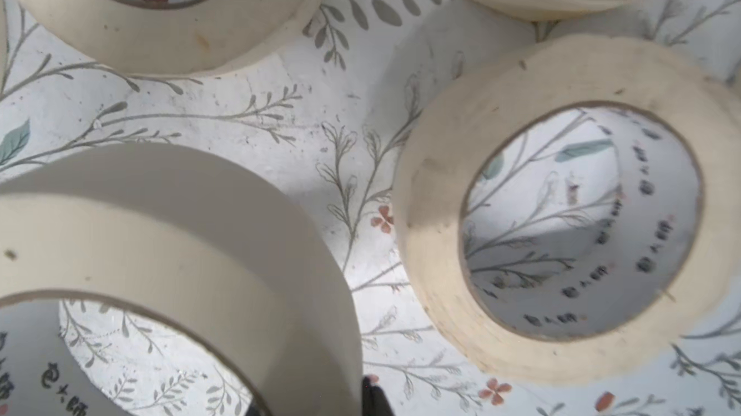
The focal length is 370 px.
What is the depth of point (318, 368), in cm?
7.2
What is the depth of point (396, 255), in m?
0.17
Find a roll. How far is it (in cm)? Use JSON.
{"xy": [578, 192], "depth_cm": 16.2}
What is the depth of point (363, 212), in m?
0.17
